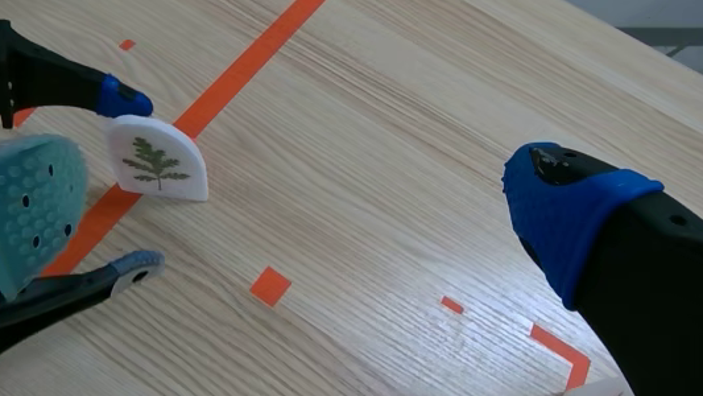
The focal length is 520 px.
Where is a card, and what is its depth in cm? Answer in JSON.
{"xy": [156, 161], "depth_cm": 29.9}
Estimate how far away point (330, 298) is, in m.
0.328
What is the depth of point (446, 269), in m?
0.350
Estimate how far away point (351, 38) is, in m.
0.436
